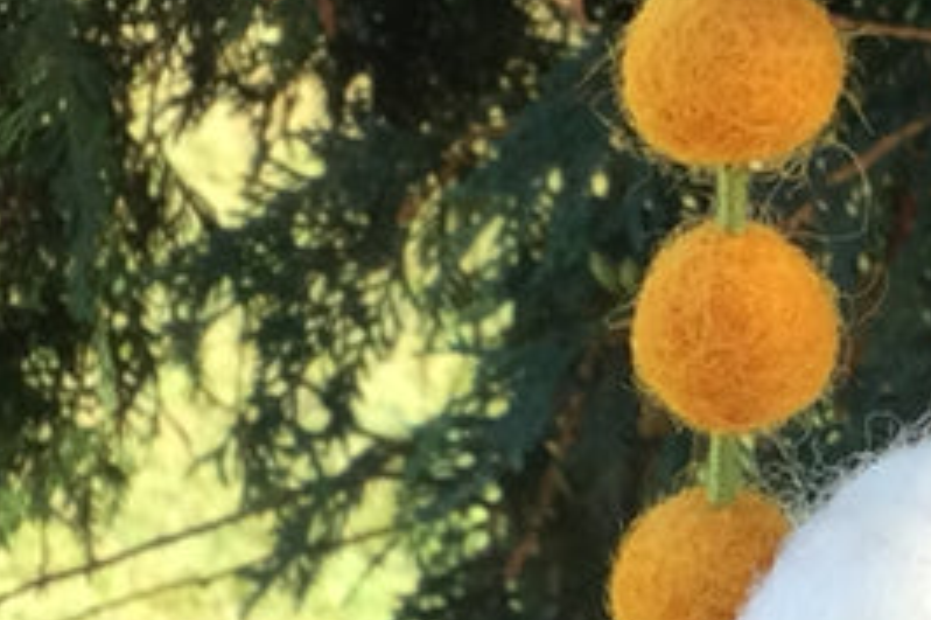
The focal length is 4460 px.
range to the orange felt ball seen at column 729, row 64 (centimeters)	43.5
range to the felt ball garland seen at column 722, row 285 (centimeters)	43.9
